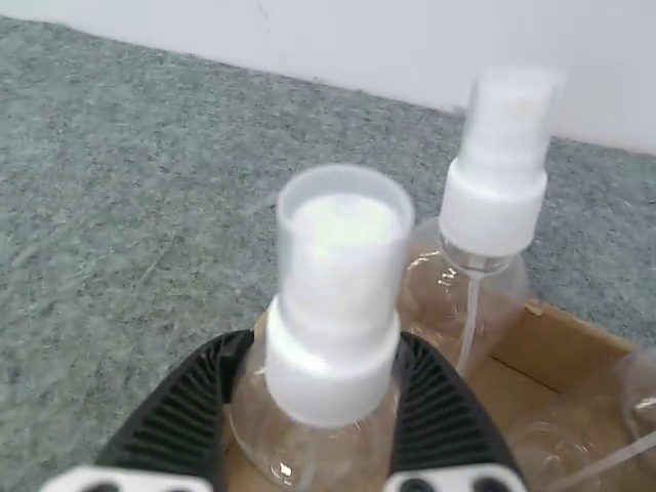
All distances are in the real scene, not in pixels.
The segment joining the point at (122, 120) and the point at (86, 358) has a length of 0.160 meters.
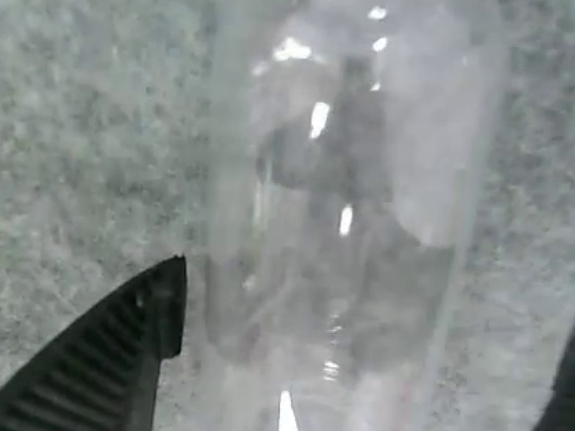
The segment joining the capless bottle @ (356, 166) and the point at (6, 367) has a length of 0.093 meters.
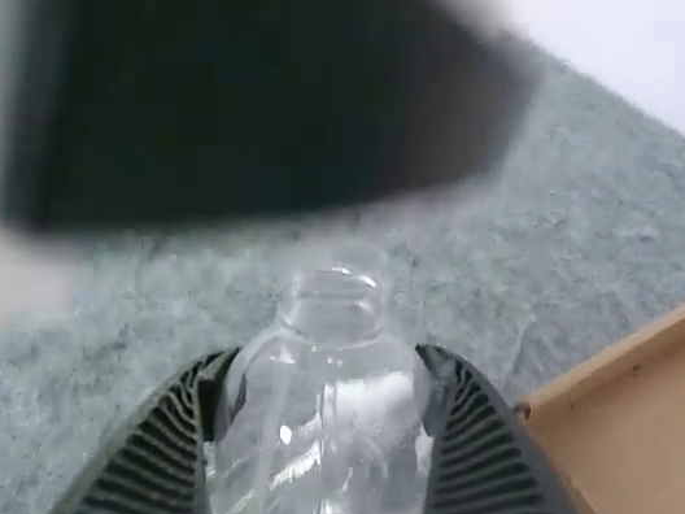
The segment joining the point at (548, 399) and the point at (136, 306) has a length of 0.177 meters.
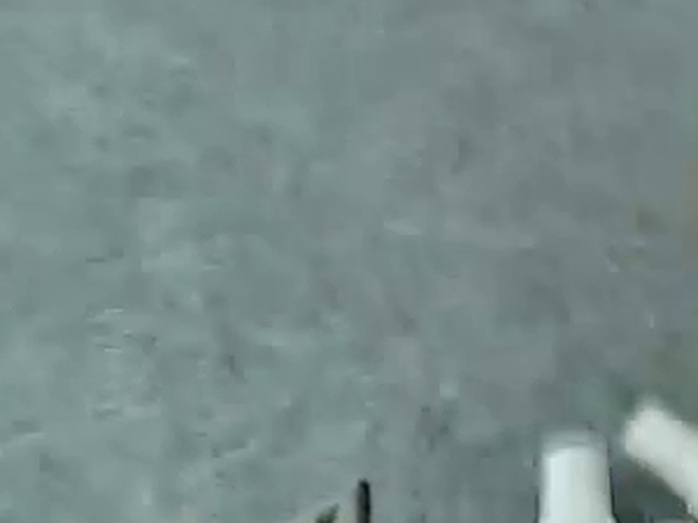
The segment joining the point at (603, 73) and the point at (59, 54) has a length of 0.181 meters.
